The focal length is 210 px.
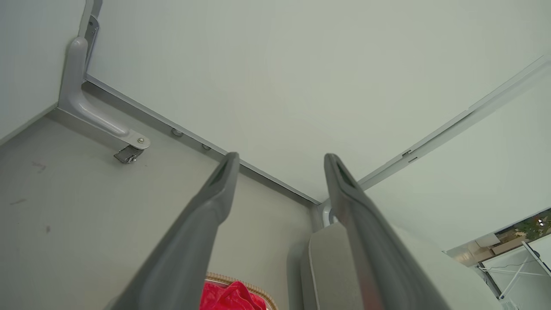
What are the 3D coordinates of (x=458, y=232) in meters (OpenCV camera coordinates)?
(1.052, 0.488, 1.159)

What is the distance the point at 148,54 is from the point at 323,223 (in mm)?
855

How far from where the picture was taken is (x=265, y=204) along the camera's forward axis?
82.1 cm

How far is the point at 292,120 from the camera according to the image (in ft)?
2.165

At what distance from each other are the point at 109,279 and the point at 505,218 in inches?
69.32

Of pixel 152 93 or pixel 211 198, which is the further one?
pixel 152 93

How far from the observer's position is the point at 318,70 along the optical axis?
561 mm

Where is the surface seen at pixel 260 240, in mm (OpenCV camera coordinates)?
(-53, 310, 696)

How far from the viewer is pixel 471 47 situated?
525mm

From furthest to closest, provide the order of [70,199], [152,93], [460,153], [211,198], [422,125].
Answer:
1. [460,153]
2. [422,125]
3. [152,93]
4. [70,199]
5. [211,198]

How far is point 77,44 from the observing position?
0.372 meters

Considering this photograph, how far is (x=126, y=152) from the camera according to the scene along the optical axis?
52.3 cm

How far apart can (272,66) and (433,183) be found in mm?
851

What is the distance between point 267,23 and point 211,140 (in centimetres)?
39.4

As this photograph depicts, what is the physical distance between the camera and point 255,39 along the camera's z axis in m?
0.505

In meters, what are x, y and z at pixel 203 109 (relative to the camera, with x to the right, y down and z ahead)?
(-0.215, -0.115, 0.623)

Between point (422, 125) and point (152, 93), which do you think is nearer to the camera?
point (152, 93)

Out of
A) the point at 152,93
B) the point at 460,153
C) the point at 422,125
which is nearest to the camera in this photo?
the point at 152,93

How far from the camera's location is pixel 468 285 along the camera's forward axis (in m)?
0.691

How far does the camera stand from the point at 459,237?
120.4cm

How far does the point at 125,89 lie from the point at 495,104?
1.132m

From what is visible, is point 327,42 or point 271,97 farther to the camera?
point 271,97

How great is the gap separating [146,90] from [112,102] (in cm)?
15.9
